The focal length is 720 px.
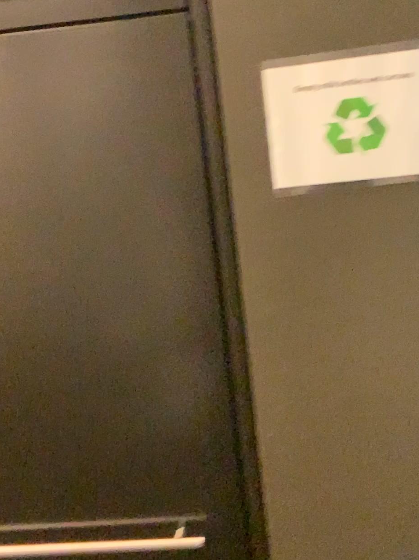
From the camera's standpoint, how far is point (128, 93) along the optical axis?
811mm

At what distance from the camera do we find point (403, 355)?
0.84 m

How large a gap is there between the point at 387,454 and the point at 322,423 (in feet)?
0.27

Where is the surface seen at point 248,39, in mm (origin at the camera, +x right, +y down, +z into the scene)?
(42, -267, 782)

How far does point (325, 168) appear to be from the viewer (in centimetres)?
80

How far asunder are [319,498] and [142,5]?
61cm

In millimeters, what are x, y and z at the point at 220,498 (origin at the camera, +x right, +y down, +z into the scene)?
(14, 264, 904)

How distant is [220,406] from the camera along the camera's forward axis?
0.88 metres

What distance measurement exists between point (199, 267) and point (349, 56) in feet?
0.96

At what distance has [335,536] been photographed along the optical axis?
896 millimetres

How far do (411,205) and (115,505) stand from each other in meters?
0.51

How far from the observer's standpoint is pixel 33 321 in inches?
34.6

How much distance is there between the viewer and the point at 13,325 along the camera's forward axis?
2.90ft

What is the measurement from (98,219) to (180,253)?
10 cm

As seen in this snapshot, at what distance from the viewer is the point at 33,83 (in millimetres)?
817

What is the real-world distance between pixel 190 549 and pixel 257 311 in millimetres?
313

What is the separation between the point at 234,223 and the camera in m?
0.83

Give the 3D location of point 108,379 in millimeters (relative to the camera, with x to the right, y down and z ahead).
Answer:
(-120, 118, 880)
